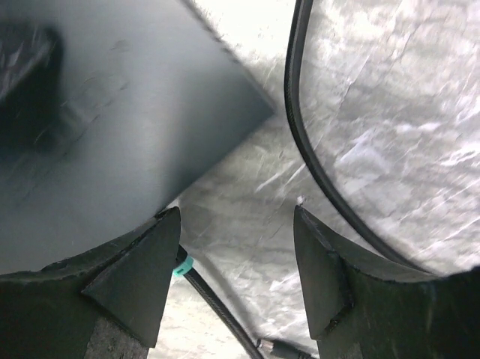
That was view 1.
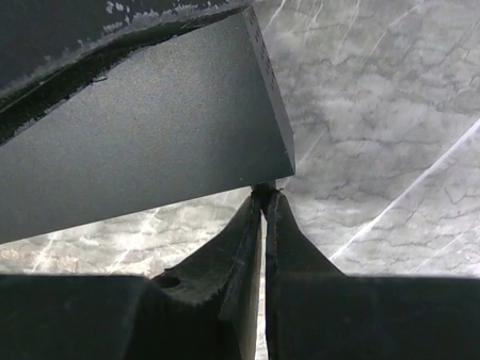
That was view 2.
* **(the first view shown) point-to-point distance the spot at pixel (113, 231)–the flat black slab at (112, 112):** 5.7 centimetres
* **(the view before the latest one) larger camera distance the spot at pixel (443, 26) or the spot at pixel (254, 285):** the spot at pixel (254, 285)
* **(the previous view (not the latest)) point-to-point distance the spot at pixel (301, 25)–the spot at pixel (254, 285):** 13.5 centimetres
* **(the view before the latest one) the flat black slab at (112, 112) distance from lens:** 12.2 centimetres
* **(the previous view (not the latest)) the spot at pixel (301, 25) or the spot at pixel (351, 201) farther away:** the spot at pixel (351, 201)
